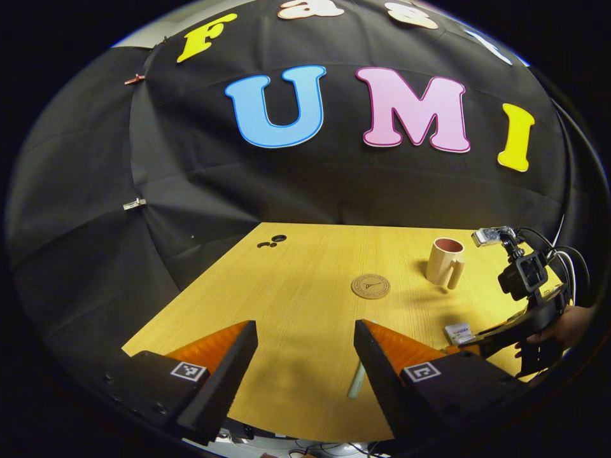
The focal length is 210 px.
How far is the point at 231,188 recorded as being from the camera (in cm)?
67.2

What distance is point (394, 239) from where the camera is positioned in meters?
0.597

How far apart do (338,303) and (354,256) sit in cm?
18.9

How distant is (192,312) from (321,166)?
560 millimetres

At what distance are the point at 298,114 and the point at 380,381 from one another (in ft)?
2.103

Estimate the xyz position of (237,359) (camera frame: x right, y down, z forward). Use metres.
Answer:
(-0.041, 0.089, 0.094)

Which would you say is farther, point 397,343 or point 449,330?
point 449,330

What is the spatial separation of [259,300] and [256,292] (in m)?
0.027

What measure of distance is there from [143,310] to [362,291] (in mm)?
753

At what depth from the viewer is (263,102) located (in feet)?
1.639

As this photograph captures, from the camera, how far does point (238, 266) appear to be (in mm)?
501

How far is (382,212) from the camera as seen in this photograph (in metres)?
0.655

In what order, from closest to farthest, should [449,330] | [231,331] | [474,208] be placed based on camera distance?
[231,331] < [449,330] < [474,208]

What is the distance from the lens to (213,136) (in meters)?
0.576

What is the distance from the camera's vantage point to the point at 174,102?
1.674ft

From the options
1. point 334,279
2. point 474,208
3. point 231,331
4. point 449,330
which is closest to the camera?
point 231,331

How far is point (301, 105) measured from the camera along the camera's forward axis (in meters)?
0.490

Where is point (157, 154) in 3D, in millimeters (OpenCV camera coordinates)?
(-549, -320, 563)

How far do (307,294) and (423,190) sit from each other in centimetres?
51.4

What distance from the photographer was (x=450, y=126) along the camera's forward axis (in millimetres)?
424

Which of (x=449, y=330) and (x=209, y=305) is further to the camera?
(x=209, y=305)

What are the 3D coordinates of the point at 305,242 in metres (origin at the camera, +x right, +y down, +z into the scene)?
(-0.001, 0.047, 0.610)

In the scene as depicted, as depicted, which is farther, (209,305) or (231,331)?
(209,305)
